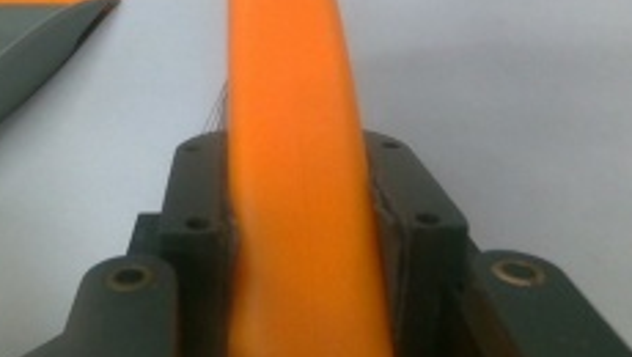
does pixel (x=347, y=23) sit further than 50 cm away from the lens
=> nope
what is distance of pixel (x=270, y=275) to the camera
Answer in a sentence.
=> I'd estimate 8.0 cm.
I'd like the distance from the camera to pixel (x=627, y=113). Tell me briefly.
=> About 15.0 cm from the camera.
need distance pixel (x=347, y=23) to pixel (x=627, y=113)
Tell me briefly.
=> roughly 8.9 cm
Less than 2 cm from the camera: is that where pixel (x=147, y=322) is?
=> nope
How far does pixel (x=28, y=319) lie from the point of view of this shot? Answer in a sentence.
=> It's roughly 17.5 cm from the lens.
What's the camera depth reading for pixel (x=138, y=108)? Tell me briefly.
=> Looks like 21.6 cm.
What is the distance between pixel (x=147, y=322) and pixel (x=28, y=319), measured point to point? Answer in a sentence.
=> My estimate is 13.6 cm.
